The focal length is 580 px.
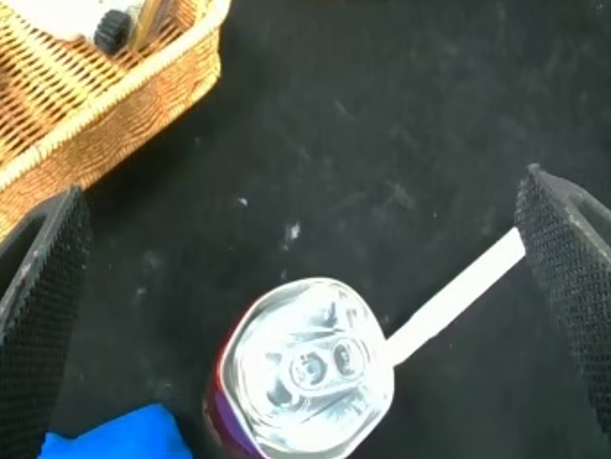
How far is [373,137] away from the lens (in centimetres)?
38.0

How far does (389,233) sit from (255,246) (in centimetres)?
8.3

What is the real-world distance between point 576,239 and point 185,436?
246 millimetres

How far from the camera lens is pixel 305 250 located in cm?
34.4

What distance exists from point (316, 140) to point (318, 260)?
0.261ft

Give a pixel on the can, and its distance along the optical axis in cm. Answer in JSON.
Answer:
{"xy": [303, 372], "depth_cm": 17.3}

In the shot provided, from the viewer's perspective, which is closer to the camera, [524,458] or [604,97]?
[524,458]

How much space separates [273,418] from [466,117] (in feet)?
0.954

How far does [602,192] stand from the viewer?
1.310ft

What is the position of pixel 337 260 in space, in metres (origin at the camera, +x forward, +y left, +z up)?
(0.346, -0.018, -0.018)

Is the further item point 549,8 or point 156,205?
point 549,8

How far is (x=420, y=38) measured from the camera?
41.5cm

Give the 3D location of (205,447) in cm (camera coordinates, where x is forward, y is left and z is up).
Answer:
(29.7, 5.2, -11.2)

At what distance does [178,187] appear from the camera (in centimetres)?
34.1

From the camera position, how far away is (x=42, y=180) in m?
0.282

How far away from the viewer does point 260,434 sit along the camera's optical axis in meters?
0.166

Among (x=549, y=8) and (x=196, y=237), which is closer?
(x=196, y=237)

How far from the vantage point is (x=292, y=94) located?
0.379 m
